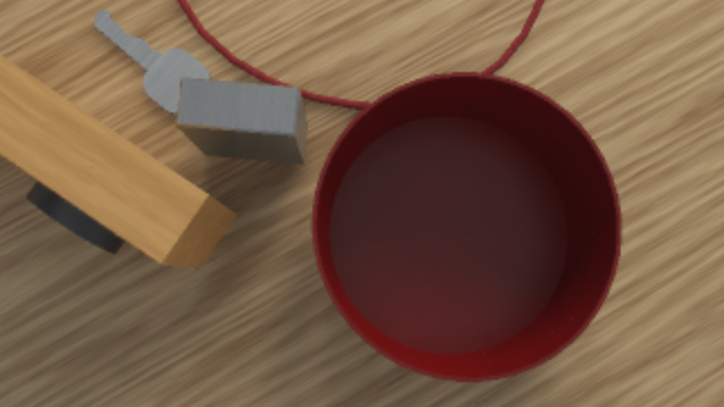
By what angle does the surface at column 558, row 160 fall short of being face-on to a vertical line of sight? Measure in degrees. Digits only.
85
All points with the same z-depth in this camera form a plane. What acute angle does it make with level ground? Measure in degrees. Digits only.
6
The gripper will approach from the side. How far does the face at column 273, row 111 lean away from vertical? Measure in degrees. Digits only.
90
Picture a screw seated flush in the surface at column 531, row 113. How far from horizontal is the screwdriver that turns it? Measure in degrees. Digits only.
4
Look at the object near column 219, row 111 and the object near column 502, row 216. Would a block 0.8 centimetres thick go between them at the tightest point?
Yes.
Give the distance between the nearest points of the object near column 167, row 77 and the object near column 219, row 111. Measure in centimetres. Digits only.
0.8
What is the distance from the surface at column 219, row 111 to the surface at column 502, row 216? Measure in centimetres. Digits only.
12.8
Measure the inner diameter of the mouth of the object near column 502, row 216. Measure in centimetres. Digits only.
10.3
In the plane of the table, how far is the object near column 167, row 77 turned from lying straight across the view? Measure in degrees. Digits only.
40
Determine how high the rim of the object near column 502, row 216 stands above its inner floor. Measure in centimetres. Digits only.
5.5
